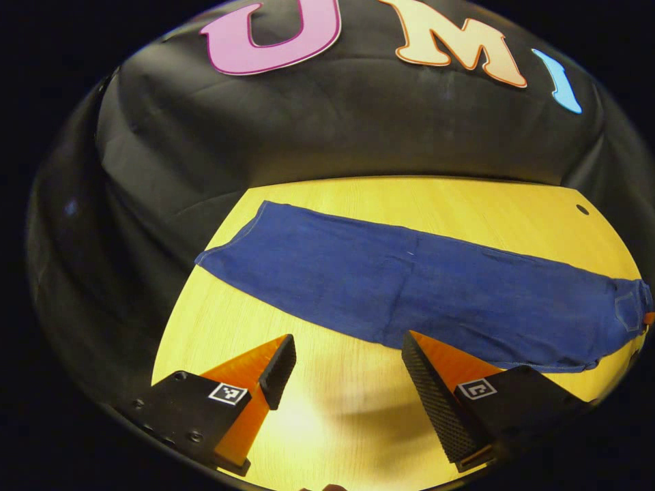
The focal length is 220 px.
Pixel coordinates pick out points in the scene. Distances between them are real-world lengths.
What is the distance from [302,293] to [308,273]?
3.6 centimetres

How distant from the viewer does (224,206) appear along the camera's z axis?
56.5 centimetres

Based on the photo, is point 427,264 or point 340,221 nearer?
point 427,264

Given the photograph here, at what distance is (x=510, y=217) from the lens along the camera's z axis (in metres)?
0.321

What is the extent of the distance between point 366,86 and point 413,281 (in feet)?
1.306

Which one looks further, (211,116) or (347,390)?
(211,116)

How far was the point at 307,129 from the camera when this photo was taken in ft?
1.291

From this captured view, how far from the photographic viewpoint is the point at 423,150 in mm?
401

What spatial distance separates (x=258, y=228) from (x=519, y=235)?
0.497m

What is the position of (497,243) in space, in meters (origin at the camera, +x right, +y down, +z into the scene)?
(0.283, -0.005, 0.285)

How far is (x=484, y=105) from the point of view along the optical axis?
10.71 inches

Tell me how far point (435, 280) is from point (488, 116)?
1.392 ft

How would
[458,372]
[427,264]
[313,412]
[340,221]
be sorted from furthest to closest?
[340,221]
[427,264]
[313,412]
[458,372]

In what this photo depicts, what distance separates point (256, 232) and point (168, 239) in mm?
431

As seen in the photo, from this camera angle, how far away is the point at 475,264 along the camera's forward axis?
25.6 centimetres

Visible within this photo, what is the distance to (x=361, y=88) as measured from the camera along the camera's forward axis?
306 millimetres

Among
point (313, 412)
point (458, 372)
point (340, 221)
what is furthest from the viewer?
point (340, 221)

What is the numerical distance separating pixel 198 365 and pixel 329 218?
0.344 metres

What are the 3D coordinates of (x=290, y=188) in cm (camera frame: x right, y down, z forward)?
(-9.3, -15.8, 51.4)

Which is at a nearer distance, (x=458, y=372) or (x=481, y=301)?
(x=458, y=372)

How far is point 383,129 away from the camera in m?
0.374

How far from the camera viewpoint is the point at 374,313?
0.237 metres

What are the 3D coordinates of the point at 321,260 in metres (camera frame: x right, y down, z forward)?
(-0.009, 0.025, 0.318)
